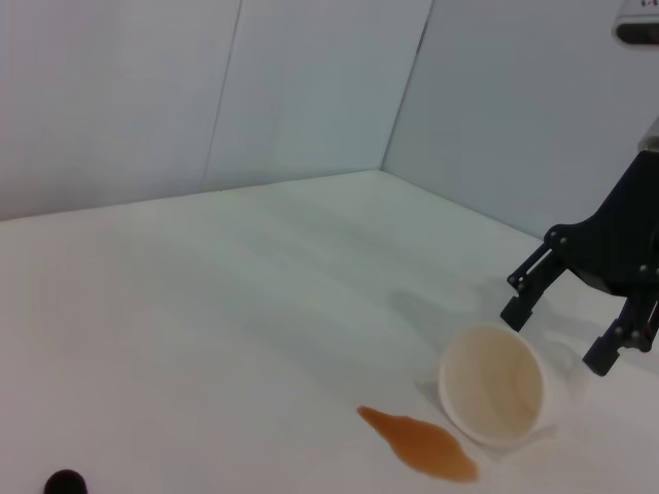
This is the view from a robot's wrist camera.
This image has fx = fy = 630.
Figure out the length of the cup. Answer in meters. Leave out the unit. 0.105
will need to grip the cup, how wide is it
Answer in meters. Leave out the unit. 0.072
